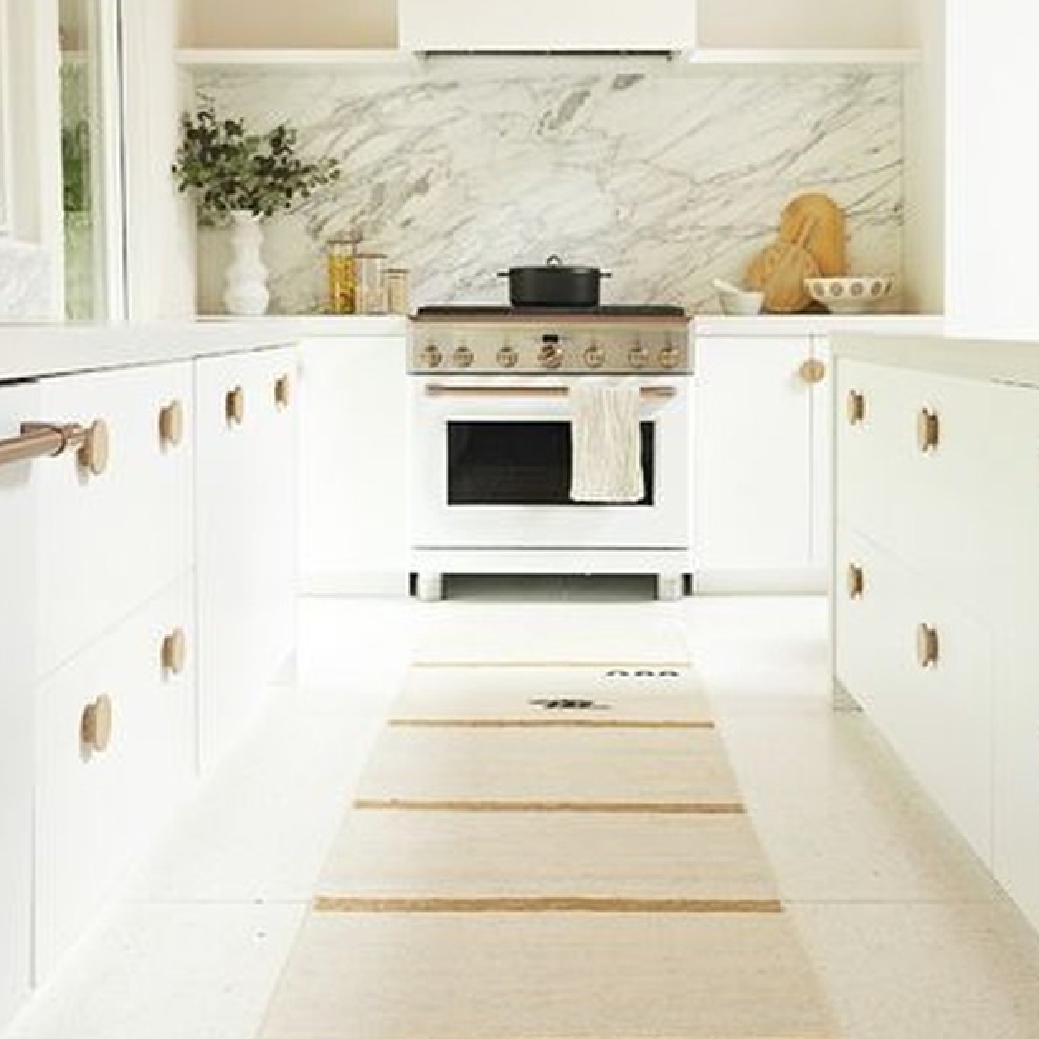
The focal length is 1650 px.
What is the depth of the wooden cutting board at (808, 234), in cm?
507.0
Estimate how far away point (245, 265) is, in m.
4.957
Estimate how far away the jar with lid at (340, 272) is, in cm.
498.4
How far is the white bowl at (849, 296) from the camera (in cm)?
484.0
